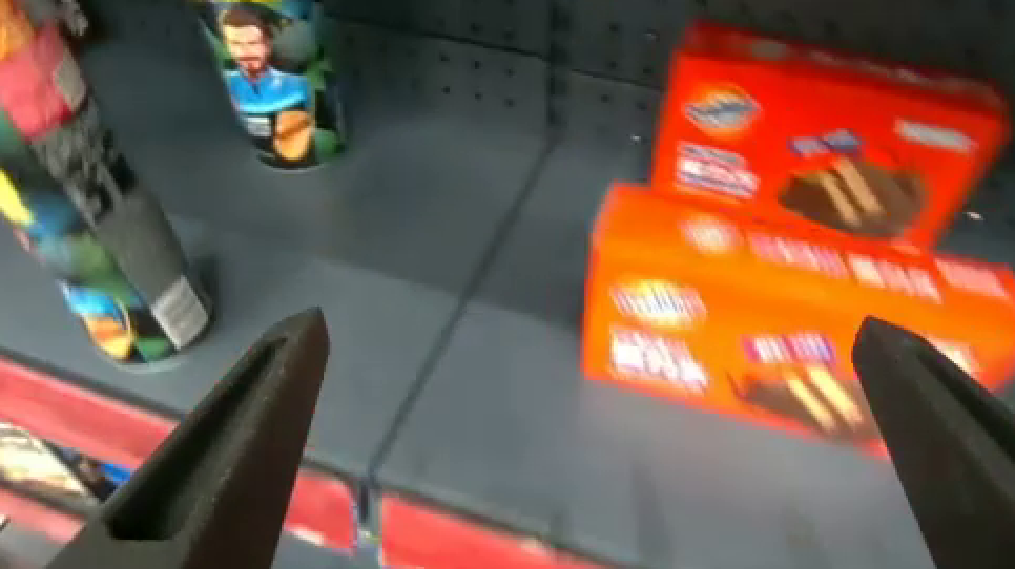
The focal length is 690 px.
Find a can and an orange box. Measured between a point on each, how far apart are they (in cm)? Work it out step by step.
Can: at (259, 11), depth ~ 37.3 cm
Orange box: at (841, 143), depth ~ 35.6 cm
Offset in the image plane ~ 31.9 cm
Depth offset = 37.3 - 35.6 = 1.7 cm
Straight-line distance = sqrt(offset in the image plane**2 + depth offset**2) = sqrt(31.9**2 + 1.7**2) = 31.9 cm
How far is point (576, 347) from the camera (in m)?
0.37
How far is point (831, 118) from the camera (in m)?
0.35
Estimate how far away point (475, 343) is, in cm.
36.7
